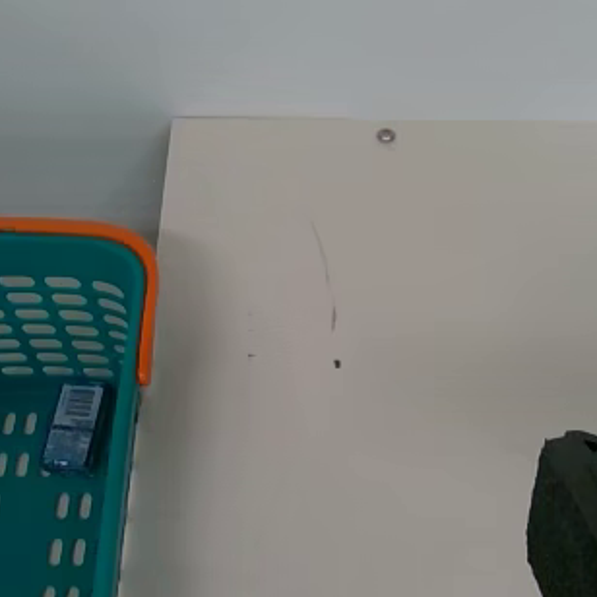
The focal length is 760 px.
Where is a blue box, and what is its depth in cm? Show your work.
Position in the image: (74, 429)
Endpoints: (68, 471), (89, 385)
Apparent size = √((89 − 68)² + (471 − 385)²) = 89 px
Actual size ≈ 7.4 cm
Distance from the camera = focal length × actual size ÷ apparent size = 760 × 7.4 ÷ 89 = 63.2 cm
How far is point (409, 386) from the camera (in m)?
0.495
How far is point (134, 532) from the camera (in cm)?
45.0
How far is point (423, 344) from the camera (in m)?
0.510
